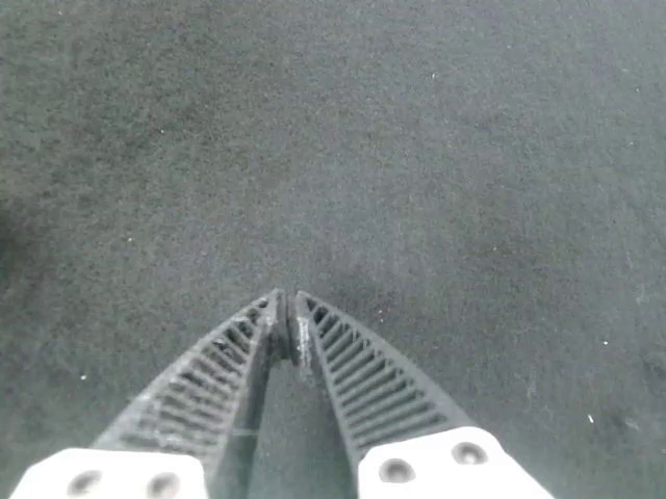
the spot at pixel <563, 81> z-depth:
237 millimetres
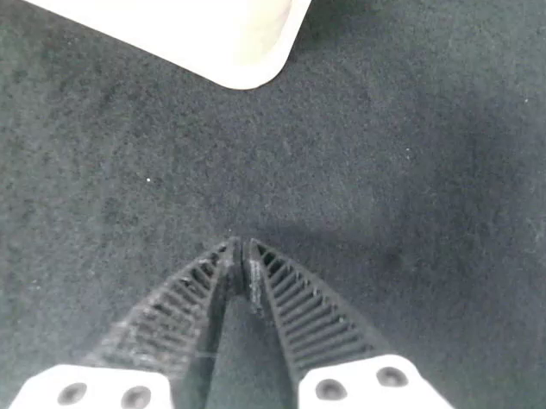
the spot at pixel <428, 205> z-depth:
169 millimetres
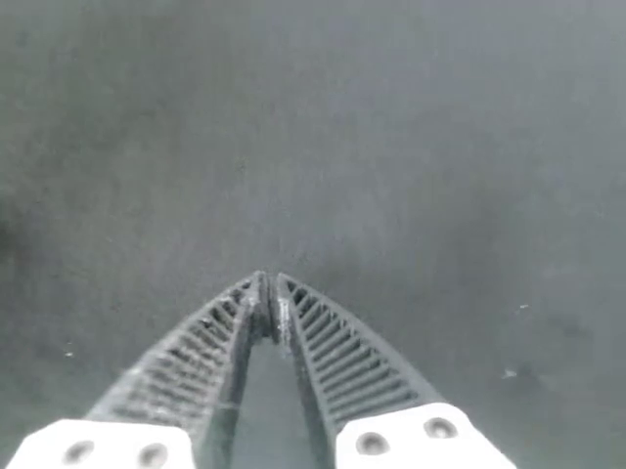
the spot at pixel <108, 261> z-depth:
168 millimetres
